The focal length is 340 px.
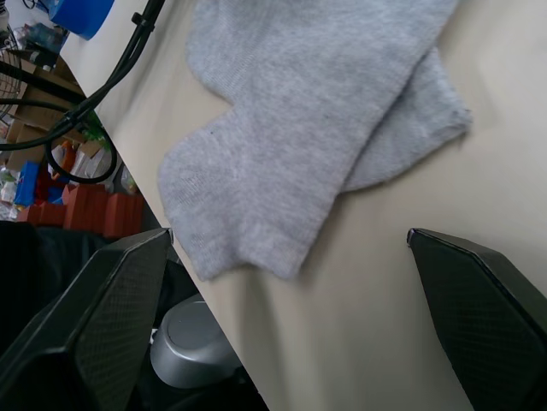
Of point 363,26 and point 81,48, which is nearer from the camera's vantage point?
point 363,26

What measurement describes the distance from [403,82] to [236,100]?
0.264 ft

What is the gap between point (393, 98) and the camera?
91 millimetres

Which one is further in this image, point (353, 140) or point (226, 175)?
point (226, 175)

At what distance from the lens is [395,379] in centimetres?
9.3

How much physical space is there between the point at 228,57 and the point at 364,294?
12.6 centimetres

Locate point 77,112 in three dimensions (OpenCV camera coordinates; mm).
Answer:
(-153, -71, 260)

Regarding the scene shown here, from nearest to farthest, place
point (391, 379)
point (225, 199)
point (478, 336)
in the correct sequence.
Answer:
point (478, 336)
point (391, 379)
point (225, 199)

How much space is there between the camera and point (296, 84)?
10.6cm

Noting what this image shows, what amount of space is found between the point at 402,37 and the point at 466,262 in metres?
0.061

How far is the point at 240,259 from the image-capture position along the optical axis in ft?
0.409

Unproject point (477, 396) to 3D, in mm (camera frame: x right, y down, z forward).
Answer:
(44, 41, 71)

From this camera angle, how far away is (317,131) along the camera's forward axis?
0.101 m

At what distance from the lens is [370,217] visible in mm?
108

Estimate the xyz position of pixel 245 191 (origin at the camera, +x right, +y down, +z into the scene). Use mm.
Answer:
(-10, -5, 122)

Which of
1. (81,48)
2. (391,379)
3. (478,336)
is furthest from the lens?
(81,48)

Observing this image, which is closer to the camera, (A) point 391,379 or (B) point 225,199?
(A) point 391,379

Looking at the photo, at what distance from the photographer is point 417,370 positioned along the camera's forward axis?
0.294 feet

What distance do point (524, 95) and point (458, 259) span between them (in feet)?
0.161

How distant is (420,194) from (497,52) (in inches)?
1.74

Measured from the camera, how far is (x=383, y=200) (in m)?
0.106

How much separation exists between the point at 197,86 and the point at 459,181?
0.535 ft

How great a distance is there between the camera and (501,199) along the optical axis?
0.087m
